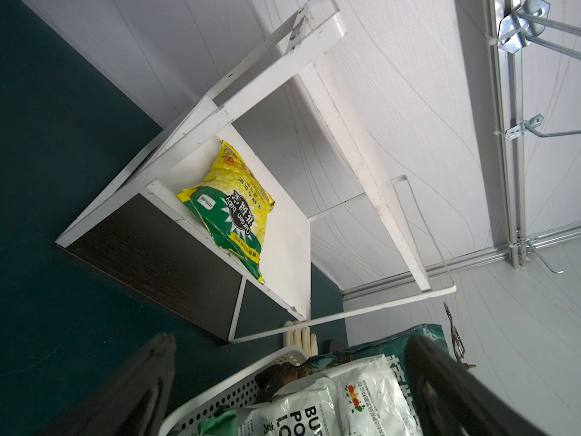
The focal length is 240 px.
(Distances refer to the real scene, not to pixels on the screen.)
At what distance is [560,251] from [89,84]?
3.939 feet

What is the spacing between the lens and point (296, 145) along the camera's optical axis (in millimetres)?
554

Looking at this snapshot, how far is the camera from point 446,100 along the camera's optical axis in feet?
1.537

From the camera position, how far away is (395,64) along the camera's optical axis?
42.5cm

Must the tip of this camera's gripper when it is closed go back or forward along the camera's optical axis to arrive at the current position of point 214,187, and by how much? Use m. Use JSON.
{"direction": "forward", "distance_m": 0.144}

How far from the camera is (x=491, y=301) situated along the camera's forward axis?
75.0cm

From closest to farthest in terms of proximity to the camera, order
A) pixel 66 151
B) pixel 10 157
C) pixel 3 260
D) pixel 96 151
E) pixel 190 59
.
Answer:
pixel 3 260 < pixel 10 157 < pixel 66 151 < pixel 96 151 < pixel 190 59

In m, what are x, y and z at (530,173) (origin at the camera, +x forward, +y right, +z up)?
(0.582, 0.575, 0.100)

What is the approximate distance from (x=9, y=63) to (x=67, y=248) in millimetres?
243

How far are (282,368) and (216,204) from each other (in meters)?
0.340

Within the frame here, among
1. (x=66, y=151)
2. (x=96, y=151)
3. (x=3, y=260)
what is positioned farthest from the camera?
(x=96, y=151)

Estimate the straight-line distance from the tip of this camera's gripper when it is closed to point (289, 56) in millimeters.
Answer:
141

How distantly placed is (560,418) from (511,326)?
189 mm

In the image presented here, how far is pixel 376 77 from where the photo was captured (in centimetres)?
44.2

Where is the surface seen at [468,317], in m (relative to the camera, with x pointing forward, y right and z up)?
(0.762, 0.549, -0.287)

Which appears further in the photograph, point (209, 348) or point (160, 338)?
point (209, 348)

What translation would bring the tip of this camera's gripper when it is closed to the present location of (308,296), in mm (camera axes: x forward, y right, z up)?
(289, 27, -66)

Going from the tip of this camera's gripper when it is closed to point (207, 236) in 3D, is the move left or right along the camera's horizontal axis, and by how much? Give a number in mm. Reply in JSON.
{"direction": "left", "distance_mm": 87}

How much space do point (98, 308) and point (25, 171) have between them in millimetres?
175

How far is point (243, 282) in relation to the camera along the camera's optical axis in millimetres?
512

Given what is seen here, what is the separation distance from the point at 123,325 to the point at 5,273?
4.96 inches

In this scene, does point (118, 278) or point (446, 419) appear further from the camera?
point (118, 278)

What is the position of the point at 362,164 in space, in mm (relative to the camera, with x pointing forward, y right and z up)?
(186, 55, 39)

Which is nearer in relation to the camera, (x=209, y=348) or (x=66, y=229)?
(x=66, y=229)

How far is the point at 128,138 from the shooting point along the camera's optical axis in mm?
417

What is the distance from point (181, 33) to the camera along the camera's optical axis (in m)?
0.402

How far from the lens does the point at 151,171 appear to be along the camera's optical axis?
199 mm
